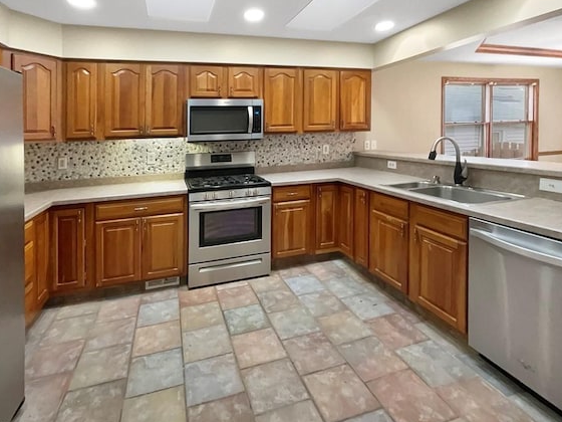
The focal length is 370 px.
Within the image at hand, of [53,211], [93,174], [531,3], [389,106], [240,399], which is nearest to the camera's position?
[240,399]

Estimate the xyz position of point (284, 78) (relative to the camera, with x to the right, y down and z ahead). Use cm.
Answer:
(3, -137, 377)

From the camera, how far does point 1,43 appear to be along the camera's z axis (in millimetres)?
2509

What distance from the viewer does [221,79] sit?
3.51 metres

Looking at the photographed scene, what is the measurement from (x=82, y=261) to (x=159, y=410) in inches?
63.2

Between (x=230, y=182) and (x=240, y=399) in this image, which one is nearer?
(x=240, y=399)

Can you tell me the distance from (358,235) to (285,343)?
1.44 m

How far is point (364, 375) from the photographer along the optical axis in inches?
84.0

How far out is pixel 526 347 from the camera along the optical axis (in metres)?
1.93

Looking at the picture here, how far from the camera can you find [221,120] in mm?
3486

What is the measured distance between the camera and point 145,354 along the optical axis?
7.59 ft

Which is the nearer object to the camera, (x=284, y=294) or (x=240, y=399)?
(x=240, y=399)

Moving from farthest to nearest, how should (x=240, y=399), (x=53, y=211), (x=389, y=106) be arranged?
(x=389, y=106) → (x=53, y=211) → (x=240, y=399)

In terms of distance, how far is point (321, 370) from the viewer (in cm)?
217

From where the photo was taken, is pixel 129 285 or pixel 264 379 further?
pixel 129 285

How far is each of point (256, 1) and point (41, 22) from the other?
1764 millimetres

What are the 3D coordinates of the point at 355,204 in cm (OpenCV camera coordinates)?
(72, -7, 359)

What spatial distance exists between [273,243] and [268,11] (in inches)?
81.2

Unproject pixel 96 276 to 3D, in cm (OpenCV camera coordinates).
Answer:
(-154, 55, 301)

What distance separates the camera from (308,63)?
12.7ft

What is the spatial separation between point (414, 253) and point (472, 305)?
58 cm

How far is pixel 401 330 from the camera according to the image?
2629mm

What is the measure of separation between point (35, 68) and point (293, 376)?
2.95 m
